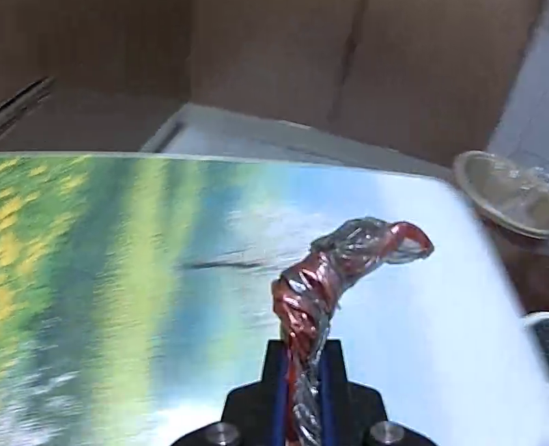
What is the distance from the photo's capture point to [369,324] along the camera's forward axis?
0.893 feet

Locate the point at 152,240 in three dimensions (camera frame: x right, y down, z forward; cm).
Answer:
(-9.0, 1.3, 30.2)

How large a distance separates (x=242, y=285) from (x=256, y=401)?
19.4cm

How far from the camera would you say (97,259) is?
0.927 ft

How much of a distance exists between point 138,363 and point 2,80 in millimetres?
481

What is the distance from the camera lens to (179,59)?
110.1 cm

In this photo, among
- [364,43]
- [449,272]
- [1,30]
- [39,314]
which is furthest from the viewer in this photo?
[364,43]

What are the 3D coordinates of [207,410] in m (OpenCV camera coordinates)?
(-0.039, 0.103, 0.214)

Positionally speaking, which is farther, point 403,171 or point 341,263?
point 403,171

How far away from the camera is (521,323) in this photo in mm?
285

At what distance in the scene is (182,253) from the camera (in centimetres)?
29.8

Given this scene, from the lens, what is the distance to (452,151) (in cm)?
115.4

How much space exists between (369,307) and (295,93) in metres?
0.97

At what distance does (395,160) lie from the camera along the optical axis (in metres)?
1.22

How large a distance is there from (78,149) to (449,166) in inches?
39.79

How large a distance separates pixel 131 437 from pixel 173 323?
0.08 meters

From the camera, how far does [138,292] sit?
266 millimetres

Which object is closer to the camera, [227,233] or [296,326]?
[296,326]

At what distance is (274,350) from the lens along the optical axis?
111mm

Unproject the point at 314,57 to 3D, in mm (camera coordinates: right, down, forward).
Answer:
(102, -447, 1071)

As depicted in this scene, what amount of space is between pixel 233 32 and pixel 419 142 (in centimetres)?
61.5

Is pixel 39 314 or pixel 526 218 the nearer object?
pixel 39 314

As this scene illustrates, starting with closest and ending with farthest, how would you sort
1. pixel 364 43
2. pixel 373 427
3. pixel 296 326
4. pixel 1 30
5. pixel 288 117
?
pixel 373 427, pixel 296 326, pixel 1 30, pixel 364 43, pixel 288 117
